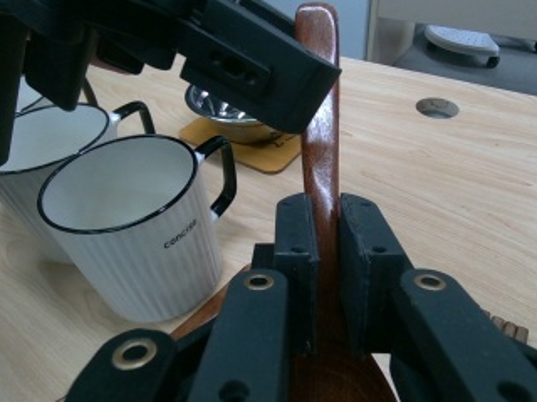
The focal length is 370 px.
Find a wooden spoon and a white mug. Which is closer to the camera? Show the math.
Wooden spoon: at (319, 158), depth ≈ 9.9 cm
White mug: at (135, 240), depth ≈ 18.6 cm
Depths: 9.9 < 18.6
Answer: wooden spoon
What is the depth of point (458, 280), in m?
0.261
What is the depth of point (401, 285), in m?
0.070
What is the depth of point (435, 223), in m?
0.301
